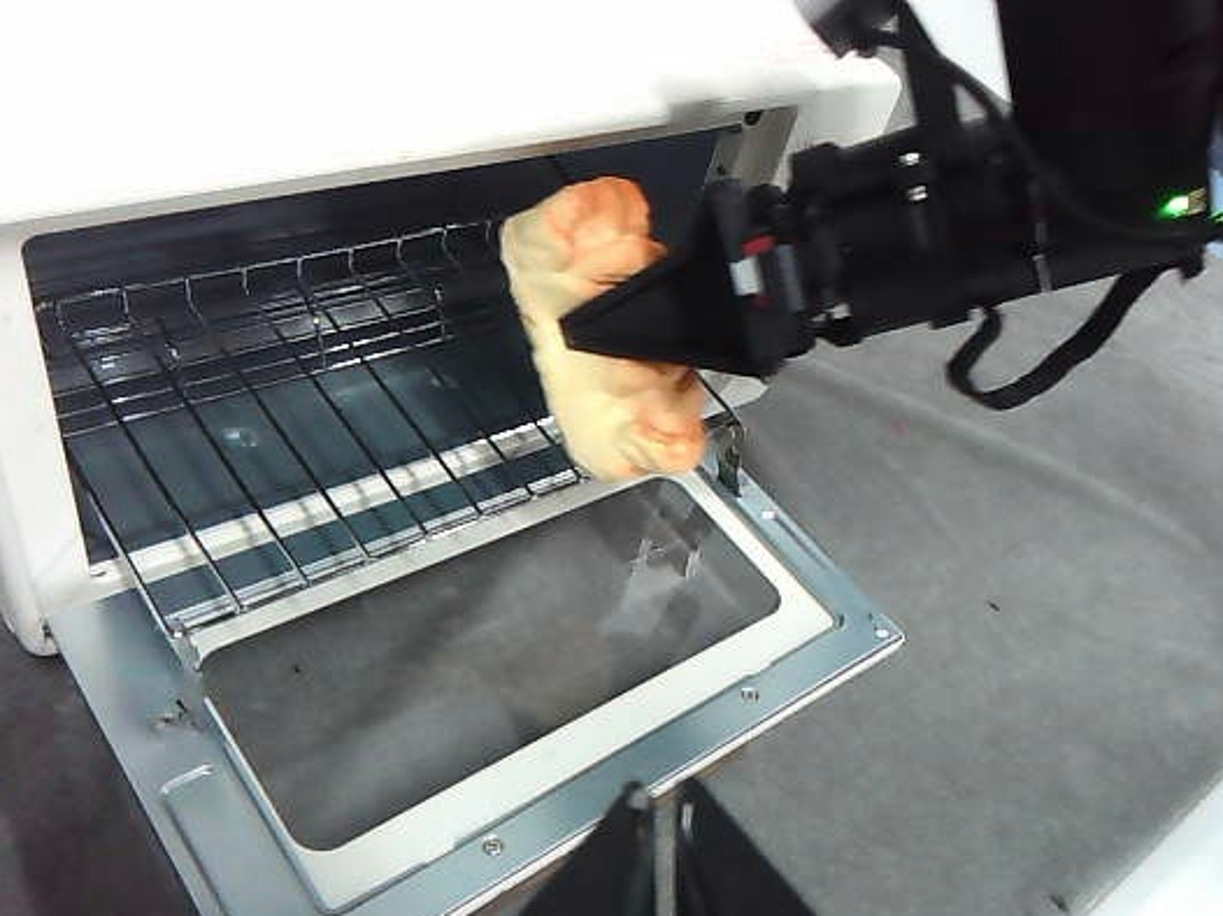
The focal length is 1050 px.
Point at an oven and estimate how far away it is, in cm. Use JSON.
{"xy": [310, 505], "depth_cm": 42.4}
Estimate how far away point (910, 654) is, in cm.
51.7
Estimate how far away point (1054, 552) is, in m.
0.596
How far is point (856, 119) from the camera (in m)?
0.435
